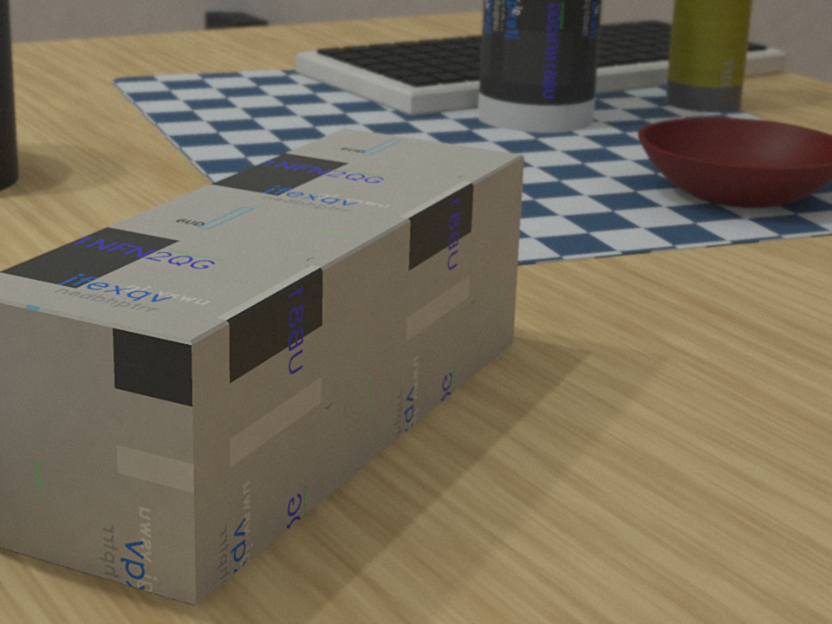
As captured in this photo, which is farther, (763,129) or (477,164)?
(763,129)

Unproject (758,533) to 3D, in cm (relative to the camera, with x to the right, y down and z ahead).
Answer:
(9.4, 6.1, 42.6)

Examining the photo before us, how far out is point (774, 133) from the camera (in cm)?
77.9

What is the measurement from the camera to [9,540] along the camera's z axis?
40.1 cm

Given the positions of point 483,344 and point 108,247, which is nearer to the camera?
point 108,247

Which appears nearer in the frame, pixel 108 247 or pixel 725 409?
pixel 108 247

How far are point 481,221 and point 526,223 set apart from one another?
0.623 ft

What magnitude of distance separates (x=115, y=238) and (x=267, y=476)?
80 mm

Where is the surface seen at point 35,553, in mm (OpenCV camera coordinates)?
(-97, 62, 398)

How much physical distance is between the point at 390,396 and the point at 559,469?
54mm

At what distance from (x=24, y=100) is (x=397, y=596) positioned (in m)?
0.581

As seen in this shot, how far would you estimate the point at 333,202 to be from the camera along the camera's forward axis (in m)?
0.467

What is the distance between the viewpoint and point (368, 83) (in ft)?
2.989

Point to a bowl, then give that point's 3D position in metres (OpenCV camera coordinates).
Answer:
[739,150], at (0.162, -0.081, 0.781)

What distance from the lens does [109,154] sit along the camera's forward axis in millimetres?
783

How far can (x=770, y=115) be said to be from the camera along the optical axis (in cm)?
92.0

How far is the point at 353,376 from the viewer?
437mm

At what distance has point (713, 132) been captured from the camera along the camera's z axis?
0.784 m
